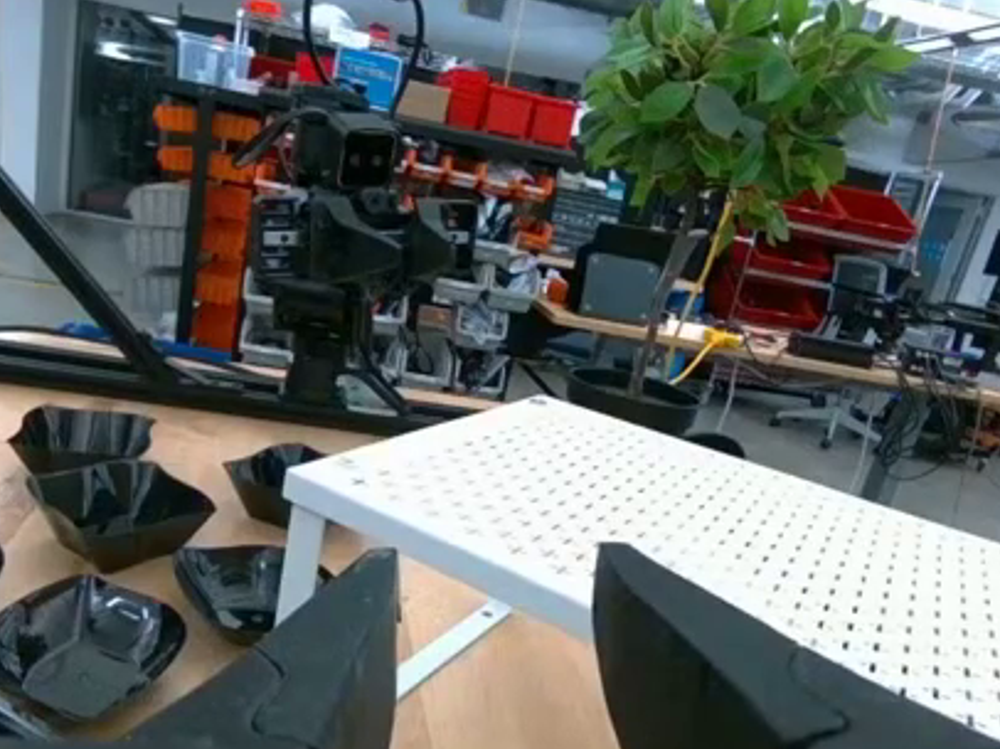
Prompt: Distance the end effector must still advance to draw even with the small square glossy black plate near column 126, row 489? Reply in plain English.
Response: The approach depth from the fingertips to the small square glossy black plate near column 126, row 489 is about 36.4 centimetres.

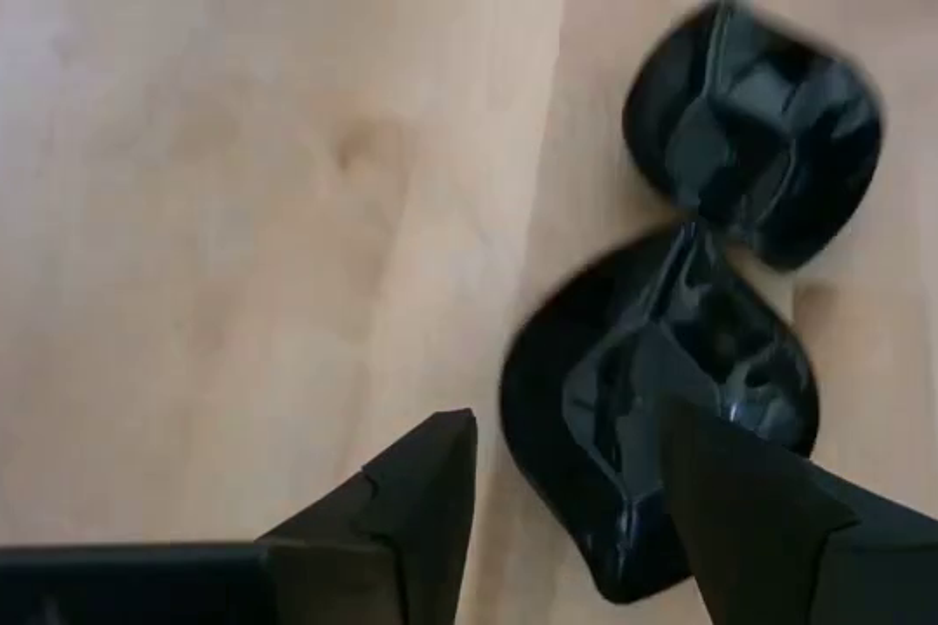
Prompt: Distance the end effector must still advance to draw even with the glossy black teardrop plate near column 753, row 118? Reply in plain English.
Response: The approach depth from the fingertips to the glossy black teardrop plate near column 753, row 118 is about 10.9 centimetres.

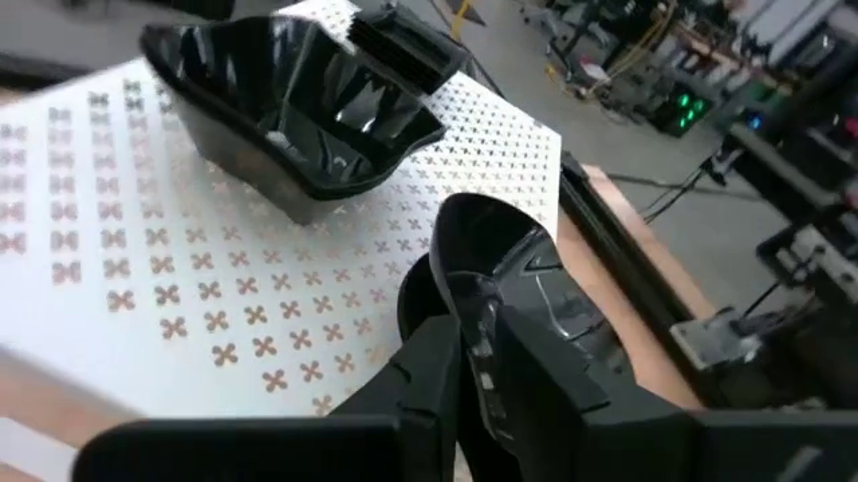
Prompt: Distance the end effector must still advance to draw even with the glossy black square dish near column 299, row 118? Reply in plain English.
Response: The approach depth from the fingertips to the glossy black square dish near column 299, row 118 is about 11.0 centimetres.

